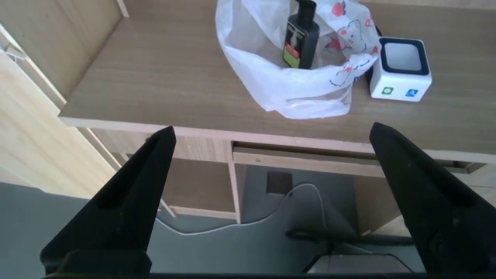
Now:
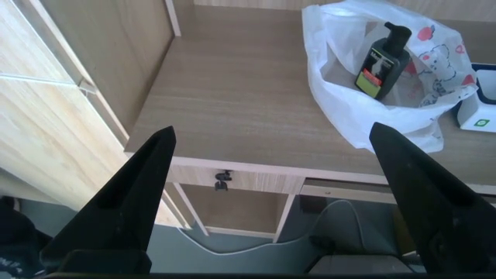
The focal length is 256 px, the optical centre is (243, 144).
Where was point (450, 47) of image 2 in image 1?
[362, 22]
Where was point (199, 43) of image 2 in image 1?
[145, 23]
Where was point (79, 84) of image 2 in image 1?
[6, 49]
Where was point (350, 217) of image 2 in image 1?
[313, 199]
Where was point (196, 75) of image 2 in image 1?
[136, 51]
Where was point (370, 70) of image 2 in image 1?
[290, 44]
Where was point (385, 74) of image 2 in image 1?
[300, 45]
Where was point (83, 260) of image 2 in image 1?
on the gripper
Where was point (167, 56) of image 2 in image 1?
[113, 35]
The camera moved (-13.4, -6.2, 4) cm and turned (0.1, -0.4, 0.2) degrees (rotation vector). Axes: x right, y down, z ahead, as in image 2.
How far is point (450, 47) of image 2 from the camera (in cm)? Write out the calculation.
In image 1: (362, 22)
Lens distortion: too large to triangulate
Depth by eye ≈ 43.3 cm
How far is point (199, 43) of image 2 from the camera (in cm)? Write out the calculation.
In image 1: (145, 23)
Lens distortion: small
With the camera's turn undone = (145, 23) rotated by (-0.1, 0.4, -0.2) degrees = (147, 24)
Parallax in x = 147 − 199 = -52 px
Pixels from centre = 147 − 243 = -96 px
Depth = (focal length × move right − pixels from centre × move ahead) / parallax = (256 × (-13.4) − (-96) × 4) / (-52) = (-3430.4 − (-384)) / (-52) = -3046.4 / (-52) = 58.6 cm
